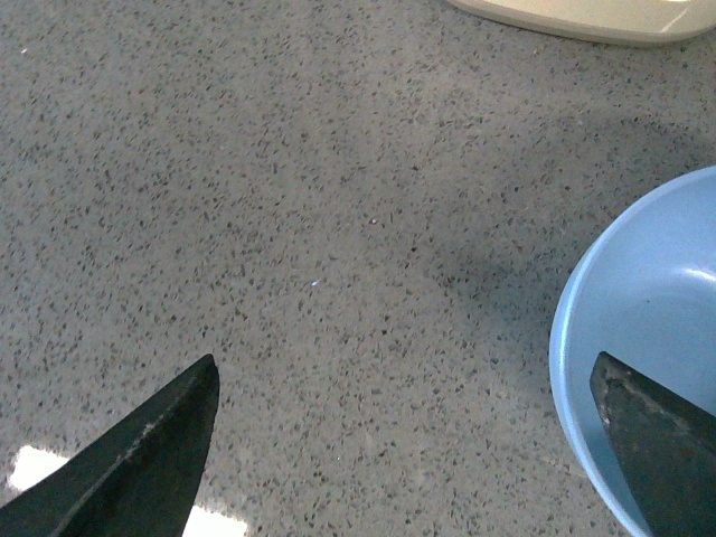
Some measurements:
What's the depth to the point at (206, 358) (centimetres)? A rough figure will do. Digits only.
10
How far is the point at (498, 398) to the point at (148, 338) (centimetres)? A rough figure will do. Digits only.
16
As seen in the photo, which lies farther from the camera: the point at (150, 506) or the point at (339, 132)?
point at (339, 132)
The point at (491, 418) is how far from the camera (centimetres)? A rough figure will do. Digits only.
19
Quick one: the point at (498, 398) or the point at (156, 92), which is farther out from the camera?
point at (156, 92)
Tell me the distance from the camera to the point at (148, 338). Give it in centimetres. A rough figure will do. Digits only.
20
